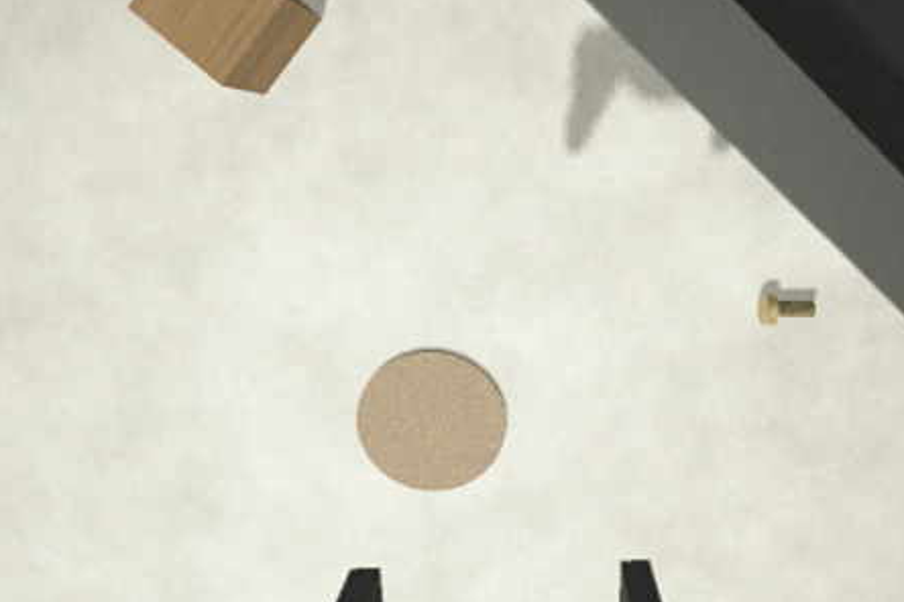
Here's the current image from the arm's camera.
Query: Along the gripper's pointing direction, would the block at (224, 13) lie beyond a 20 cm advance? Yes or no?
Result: no
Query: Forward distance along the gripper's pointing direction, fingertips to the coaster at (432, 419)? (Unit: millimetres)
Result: 219 mm along the approach axis.
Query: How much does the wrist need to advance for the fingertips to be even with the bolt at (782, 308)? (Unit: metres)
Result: 0.205 m.
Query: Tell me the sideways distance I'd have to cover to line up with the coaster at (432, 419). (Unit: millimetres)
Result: From here, 52 mm to the left.
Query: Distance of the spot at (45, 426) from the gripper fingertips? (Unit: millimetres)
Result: I'd put it at 370 mm.
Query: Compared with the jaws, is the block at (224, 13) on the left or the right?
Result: The answer is left.
